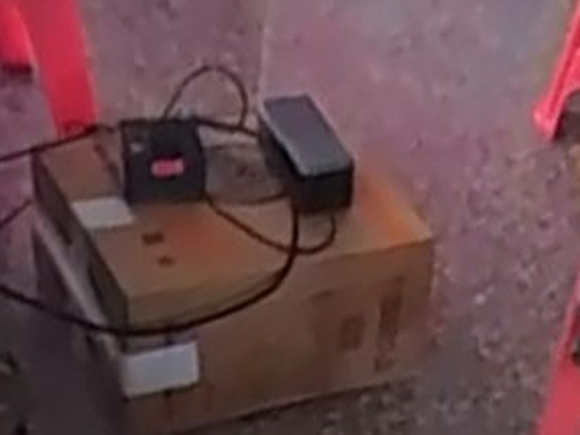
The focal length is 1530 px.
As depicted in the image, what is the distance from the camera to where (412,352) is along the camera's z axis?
4.714ft

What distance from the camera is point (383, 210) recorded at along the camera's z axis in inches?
66.49

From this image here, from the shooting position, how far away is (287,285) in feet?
4.33

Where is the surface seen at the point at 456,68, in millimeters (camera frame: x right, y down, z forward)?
(229, -204, 2106)

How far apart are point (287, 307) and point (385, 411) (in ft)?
0.51

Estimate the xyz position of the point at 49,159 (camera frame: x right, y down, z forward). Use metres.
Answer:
(-0.218, -0.052, 1.403)

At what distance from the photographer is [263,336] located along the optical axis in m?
1.33

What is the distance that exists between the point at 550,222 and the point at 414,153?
20.1 centimetres

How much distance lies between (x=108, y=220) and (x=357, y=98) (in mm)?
656

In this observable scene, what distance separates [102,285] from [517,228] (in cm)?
58.7

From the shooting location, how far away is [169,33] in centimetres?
194.7

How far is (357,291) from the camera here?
136.5 cm

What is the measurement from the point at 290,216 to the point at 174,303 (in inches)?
6.53

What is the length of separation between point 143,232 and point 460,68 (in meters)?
0.87

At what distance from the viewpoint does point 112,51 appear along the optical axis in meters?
1.91

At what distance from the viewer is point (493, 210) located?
1.73m

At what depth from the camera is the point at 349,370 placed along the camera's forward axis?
140.8cm

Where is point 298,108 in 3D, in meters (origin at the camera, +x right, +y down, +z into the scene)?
(0.008, -0.102, 1.448)
